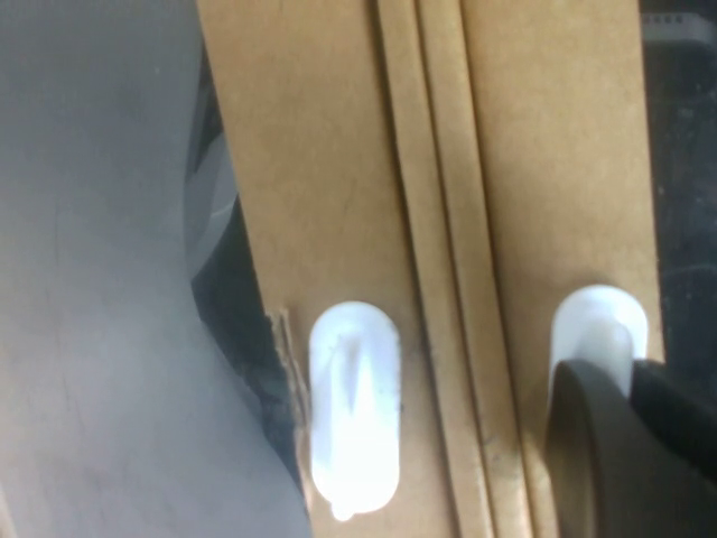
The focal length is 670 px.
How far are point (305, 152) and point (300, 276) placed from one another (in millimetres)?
23

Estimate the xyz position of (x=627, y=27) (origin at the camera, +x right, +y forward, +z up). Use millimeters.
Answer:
(46, 112, 41)

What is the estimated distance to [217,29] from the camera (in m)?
0.118

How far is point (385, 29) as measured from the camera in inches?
4.53

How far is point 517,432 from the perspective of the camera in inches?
5.00

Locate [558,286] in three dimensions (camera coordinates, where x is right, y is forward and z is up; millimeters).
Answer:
(37, 121, -2)

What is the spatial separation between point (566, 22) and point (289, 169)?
0.173ft

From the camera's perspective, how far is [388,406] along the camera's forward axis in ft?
0.405

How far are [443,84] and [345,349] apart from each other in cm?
4.9

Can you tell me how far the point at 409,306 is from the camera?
0.125 meters

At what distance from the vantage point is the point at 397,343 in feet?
0.409

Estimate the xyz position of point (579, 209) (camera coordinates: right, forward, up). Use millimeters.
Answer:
(40, 118, 12)

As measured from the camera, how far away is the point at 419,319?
125 mm

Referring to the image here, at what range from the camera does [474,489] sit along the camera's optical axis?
13.0 centimetres

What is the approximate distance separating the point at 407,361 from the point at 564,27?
64mm

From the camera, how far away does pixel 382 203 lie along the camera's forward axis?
0.121m

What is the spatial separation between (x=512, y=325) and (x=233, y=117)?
6.3cm
